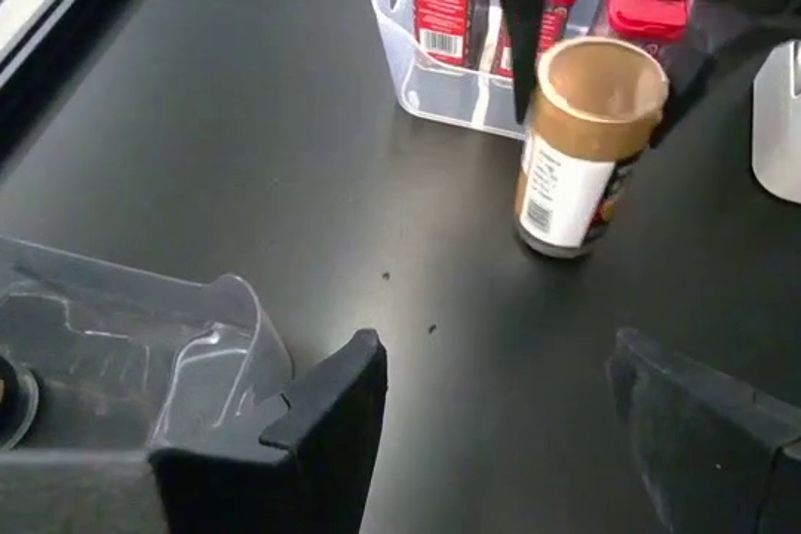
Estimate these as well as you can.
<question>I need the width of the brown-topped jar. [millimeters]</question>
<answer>about 52mm</answer>
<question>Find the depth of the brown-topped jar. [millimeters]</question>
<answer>about 209mm</answer>
